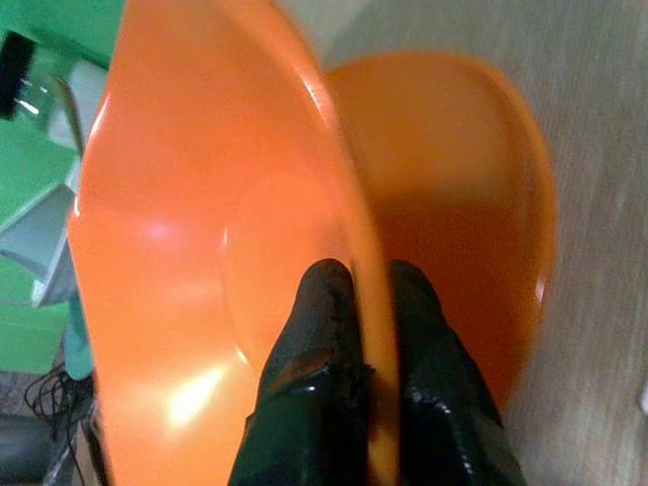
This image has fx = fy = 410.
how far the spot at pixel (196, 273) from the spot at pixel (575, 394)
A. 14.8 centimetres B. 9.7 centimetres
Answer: A. 14.8 centimetres
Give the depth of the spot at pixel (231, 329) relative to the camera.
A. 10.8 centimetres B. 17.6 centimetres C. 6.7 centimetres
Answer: B. 17.6 centimetres
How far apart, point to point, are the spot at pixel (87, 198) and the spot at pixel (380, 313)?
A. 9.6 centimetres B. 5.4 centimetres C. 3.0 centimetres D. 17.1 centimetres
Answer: D. 17.1 centimetres
